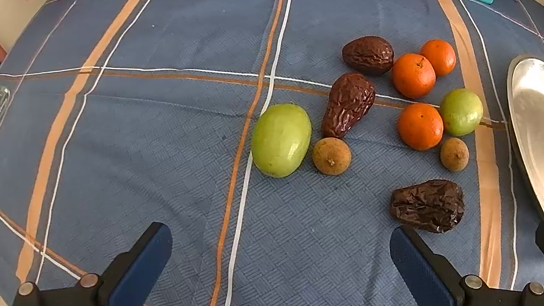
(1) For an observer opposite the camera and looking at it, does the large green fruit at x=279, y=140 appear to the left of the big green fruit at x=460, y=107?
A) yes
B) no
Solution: B) no
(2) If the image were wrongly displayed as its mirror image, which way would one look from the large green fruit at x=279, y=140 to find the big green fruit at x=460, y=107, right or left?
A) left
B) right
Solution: A) left
